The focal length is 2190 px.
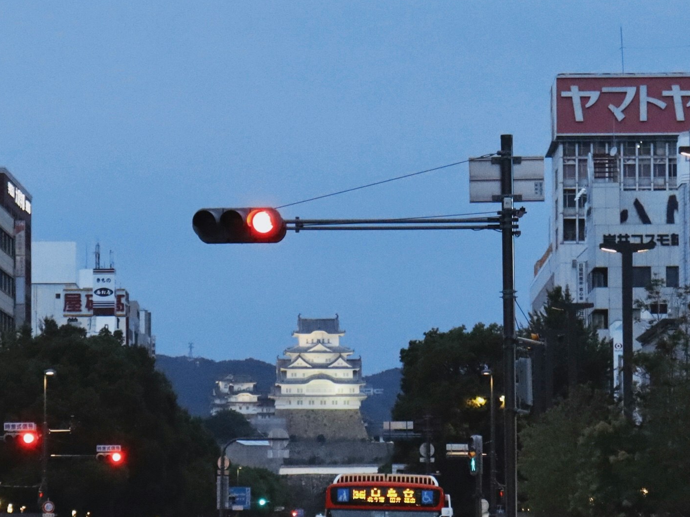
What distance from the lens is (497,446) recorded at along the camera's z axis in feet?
189

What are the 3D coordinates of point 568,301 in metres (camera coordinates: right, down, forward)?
(7.42, 1.41, 72.62)

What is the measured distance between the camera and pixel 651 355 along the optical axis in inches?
2020

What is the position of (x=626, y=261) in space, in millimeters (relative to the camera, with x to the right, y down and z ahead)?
(7606, 89, 59135)

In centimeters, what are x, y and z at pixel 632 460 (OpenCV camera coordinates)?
(644, 454, 4893)

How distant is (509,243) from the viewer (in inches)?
1300

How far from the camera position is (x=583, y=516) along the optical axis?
64108 millimetres

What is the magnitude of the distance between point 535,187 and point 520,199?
1.56 feet

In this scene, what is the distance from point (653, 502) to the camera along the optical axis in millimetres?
47559

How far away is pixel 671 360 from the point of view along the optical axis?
4678 centimetres

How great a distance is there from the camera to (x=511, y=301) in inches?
1333

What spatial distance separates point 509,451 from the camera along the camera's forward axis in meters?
33.4

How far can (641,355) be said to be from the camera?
53.9 m
